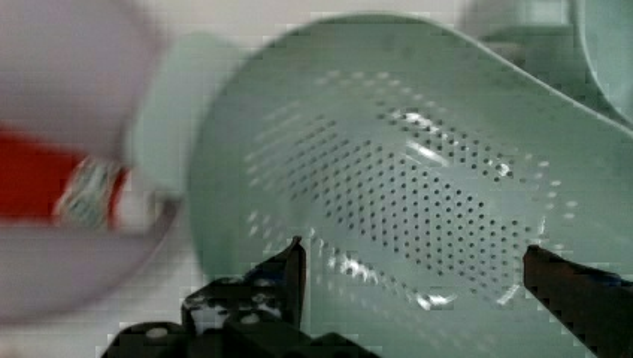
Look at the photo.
<question>does the point at [87, 105] sit closer to the lens than the point at [142, 337] does</question>
<answer>No.</answer>
<question>By what amount is the point at [93, 26] deeper than the point at [590, 315] in centimeters?</question>
<answer>18.3</answer>
<question>Need depth of the point at [282, 342] from the camera. Answer in centimeters.</question>
<answer>9.1</answer>
